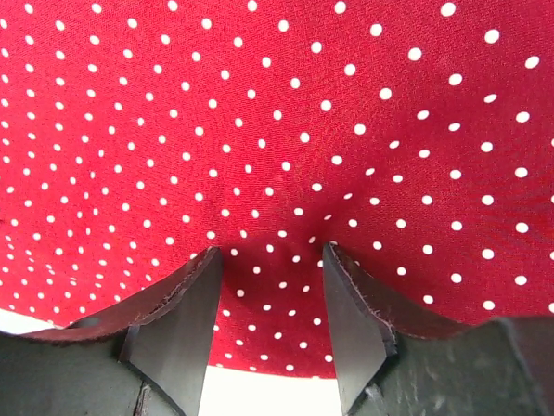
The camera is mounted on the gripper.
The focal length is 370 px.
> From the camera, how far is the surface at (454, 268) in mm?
128 millimetres
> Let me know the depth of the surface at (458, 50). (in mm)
101 millimetres
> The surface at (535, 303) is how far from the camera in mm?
122 millimetres
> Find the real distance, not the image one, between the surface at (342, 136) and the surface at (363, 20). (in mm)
34 millimetres
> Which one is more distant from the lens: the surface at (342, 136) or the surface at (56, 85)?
the surface at (56, 85)
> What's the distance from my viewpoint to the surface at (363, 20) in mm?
105 millimetres
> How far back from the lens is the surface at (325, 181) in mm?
125 millimetres
